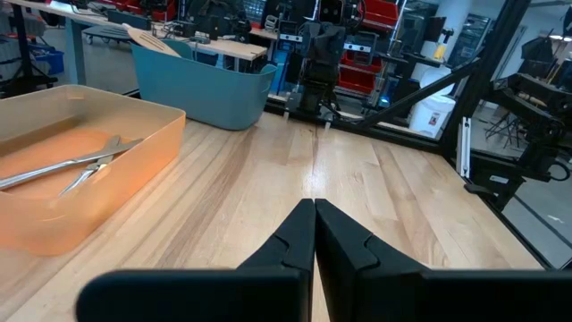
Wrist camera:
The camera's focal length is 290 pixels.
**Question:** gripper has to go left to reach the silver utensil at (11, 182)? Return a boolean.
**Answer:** True

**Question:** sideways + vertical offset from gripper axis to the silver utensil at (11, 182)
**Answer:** The alignment correction needed for the silver utensil at (11, 182) in the tool frame is 30.8 centimetres left and 6.8 centimetres down.

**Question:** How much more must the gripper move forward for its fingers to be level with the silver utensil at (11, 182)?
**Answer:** Projected onto the approach axis, the distance from the fingertips to the silver utensil at (11, 182) comes to 18.5 centimetres.

